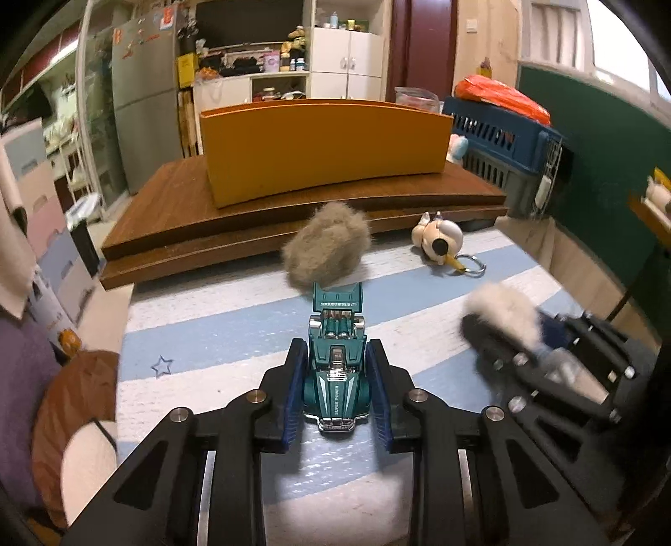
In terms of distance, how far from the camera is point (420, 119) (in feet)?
0.627

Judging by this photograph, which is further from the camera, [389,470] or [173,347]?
[173,347]

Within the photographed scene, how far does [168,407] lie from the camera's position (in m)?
0.098

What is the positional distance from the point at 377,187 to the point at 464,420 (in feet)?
0.602

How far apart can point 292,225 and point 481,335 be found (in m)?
0.141

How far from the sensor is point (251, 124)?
0.136m

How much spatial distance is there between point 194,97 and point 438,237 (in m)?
2.038

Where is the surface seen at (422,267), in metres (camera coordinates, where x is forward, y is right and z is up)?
(0.190, 0.068, 0.011)

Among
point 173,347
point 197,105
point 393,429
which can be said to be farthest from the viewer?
point 197,105

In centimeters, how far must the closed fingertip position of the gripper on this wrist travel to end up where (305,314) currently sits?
3.1

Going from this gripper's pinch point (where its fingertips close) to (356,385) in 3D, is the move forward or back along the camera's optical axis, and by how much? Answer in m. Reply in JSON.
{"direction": "back", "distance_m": 0.033}

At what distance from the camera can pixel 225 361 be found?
0.123m

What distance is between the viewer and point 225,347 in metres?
0.129

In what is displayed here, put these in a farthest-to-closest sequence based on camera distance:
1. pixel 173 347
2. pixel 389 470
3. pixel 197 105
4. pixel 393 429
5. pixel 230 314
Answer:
pixel 197 105, pixel 230 314, pixel 173 347, pixel 389 470, pixel 393 429

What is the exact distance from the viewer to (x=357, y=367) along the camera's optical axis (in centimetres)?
10.3

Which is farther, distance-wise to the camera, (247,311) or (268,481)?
(247,311)

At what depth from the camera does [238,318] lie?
0.477 ft

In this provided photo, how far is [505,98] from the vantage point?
1.524ft

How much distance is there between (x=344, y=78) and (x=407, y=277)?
2025 millimetres

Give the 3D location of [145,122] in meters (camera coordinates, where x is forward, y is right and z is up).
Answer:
(1.206, -1.352, 1.142)

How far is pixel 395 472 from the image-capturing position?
85 millimetres

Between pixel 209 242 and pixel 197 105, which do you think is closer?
pixel 209 242

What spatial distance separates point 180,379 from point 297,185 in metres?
0.154

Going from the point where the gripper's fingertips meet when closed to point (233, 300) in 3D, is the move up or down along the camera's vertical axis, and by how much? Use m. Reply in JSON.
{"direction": "up", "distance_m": 0.023}

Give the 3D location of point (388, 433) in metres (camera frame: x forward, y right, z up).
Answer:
(0.064, 0.016, -0.043)

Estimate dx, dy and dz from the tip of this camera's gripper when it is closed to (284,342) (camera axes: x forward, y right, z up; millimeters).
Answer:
(5, -26, 2)

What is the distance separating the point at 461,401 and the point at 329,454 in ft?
0.229
